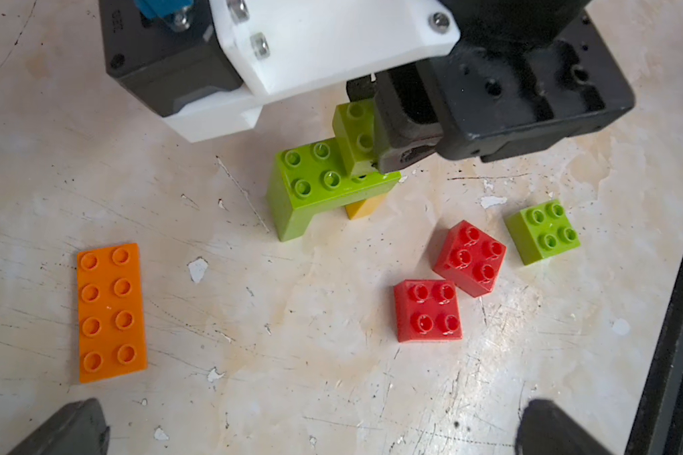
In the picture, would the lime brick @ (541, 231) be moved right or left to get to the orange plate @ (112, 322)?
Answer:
left
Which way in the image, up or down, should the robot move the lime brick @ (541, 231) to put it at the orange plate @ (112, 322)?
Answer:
down
